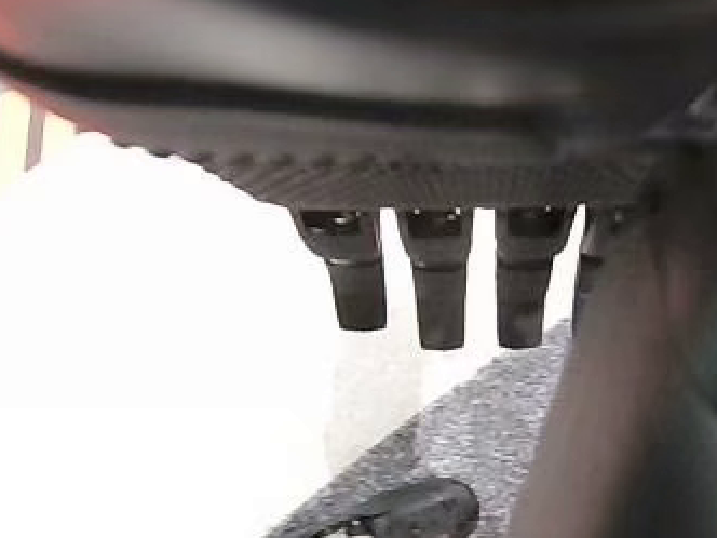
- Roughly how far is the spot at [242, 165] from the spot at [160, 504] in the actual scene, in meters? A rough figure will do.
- 0.62m.
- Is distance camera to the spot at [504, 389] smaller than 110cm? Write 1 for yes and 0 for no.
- 1
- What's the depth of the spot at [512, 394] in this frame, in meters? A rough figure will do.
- 0.62m.
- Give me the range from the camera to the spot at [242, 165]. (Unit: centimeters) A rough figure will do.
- 8cm.
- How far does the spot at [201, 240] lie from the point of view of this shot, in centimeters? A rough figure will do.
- 70cm.
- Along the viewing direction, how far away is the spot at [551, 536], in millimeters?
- 78mm.
